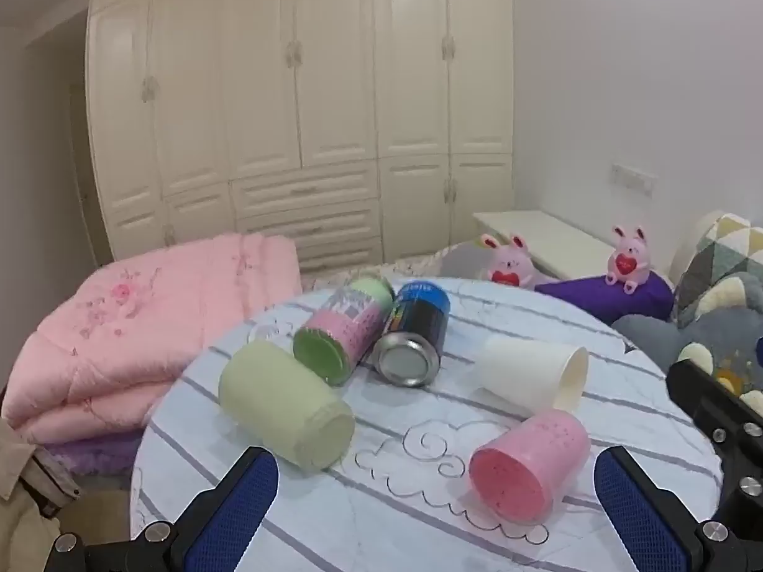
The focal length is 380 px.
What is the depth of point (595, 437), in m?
0.30
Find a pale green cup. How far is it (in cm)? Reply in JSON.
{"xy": [284, 407], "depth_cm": 26.4}
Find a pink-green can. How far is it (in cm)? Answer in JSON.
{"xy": [343, 329], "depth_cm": 35.7}
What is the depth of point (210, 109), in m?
1.41
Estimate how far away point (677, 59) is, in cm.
82.4
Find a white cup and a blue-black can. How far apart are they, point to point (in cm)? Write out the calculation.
White cup: at (535, 376), depth ≈ 29.9 cm
Blue-black can: at (414, 332), depth ≈ 34.9 cm
Gap across the image ≈ 10.5 cm
Depth gap = 34.9 - 29.9 = 5.0 cm
Total distance = √(gap across the image² + depth gap²) = √(10.5² + 5.0²) = 11.6 cm
